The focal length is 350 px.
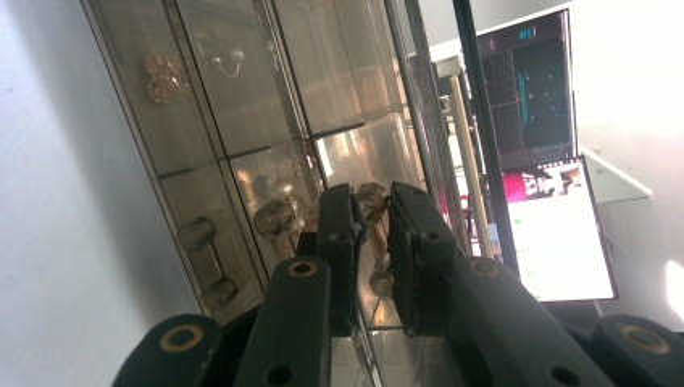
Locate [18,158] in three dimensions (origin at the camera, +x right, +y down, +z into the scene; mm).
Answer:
(-93, -10, 100)

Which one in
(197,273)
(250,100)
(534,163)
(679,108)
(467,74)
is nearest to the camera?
(250,100)

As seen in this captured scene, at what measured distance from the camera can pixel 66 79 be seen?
0.115 meters

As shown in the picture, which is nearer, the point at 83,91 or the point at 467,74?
the point at 83,91

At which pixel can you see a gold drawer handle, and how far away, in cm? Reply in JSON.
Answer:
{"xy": [371, 195], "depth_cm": 8.7}

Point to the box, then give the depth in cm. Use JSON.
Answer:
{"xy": [242, 104], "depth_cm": 9.5}

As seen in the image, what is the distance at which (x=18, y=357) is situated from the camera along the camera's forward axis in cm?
9.3

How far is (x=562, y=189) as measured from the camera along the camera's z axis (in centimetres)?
148.1

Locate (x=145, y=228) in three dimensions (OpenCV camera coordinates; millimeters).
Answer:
(-74, 13, 131)

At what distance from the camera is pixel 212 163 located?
10.4 centimetres

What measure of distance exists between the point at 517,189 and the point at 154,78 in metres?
1.636

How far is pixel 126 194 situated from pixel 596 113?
133.24 inches

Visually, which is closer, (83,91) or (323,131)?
(323,131)

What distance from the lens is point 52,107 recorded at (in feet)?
0.360

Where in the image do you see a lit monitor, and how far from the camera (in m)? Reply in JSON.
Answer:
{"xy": [557, 234], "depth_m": 1.488}

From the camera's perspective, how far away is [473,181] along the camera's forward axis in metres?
1.274

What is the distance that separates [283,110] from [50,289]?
86 millimetres

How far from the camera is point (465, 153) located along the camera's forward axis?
4.146 ft

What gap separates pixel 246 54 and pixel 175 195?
57 millimetres

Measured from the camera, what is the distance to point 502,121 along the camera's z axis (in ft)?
4.827
